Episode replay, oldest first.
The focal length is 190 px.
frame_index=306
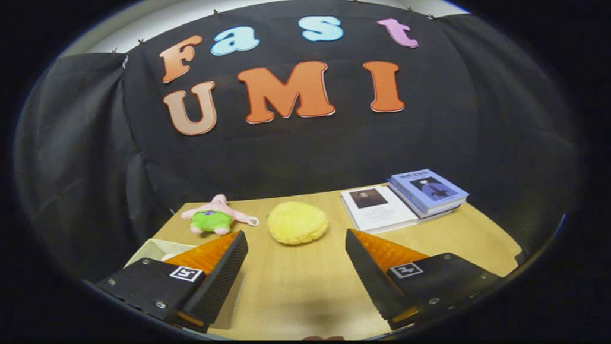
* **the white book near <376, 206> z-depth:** 59.6cm
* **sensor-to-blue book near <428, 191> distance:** 53.1cm
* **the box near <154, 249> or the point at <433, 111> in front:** the box near <154, 249>
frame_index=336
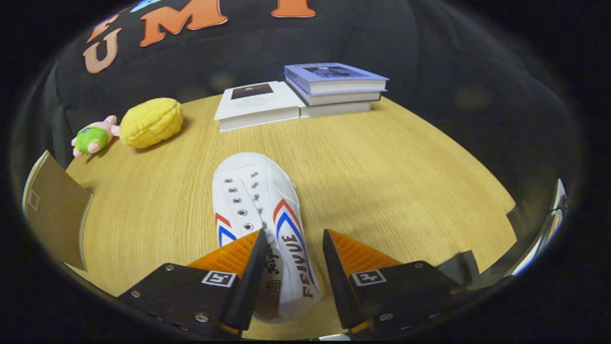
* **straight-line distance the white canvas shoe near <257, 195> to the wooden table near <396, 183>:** 17.1cm
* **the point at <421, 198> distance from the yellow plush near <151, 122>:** 46.7cm
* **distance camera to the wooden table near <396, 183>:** 23.0cm
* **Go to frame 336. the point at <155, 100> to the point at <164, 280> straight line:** 41.2cm
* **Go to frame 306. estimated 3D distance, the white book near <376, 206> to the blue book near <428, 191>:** 18.4cm
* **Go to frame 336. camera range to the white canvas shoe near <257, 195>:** 17.6cm
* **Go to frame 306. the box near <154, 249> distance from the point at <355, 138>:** 77.5cm
